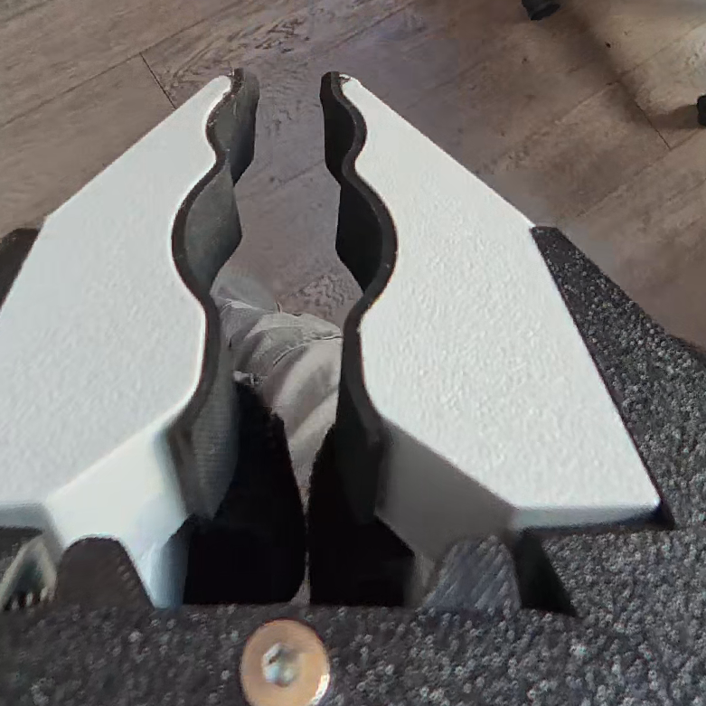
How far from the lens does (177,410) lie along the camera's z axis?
0.07 meters

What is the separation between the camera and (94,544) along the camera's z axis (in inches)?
2.54

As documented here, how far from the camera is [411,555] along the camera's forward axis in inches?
4.43

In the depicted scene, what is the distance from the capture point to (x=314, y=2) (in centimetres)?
122.2

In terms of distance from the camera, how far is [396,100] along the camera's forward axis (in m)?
1.25

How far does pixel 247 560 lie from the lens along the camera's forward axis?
0.12m
